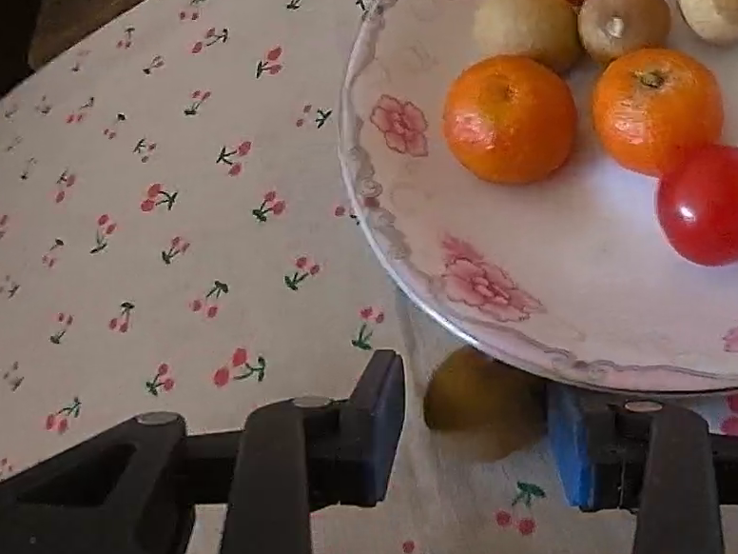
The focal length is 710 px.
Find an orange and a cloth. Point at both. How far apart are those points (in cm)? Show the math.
Orange: at (507, 117), depth ~ 17.6 cm
Cloth: at (153, 237), depth ~ 24.5 cm
Offset in the image plane ~ 13.1 cm
Depth offset = 24.5 - 17.6 = 6.9 cm
Total distance = sqrt(offset in the image plane**2 + depth offset**2) = sqrt(13.1**2 + 6.9**2) = 14.8 cm
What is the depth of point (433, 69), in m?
0.208
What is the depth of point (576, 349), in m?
0.143
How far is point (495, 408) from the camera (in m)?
0.135
